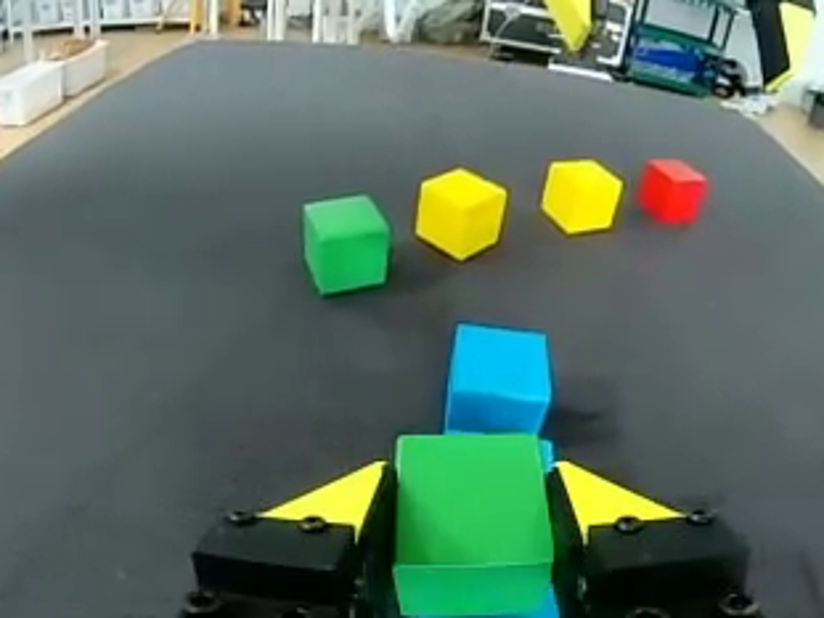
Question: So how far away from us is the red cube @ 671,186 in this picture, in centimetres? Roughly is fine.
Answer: About 33 centimetres

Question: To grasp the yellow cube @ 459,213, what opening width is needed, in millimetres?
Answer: About 43 millimetres

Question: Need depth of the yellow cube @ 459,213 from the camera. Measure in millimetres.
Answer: About 259 millimetres

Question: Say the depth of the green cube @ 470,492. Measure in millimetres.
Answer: About 95 millimetres

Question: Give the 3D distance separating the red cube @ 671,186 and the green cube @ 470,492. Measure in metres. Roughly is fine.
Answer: About 0.27 metres

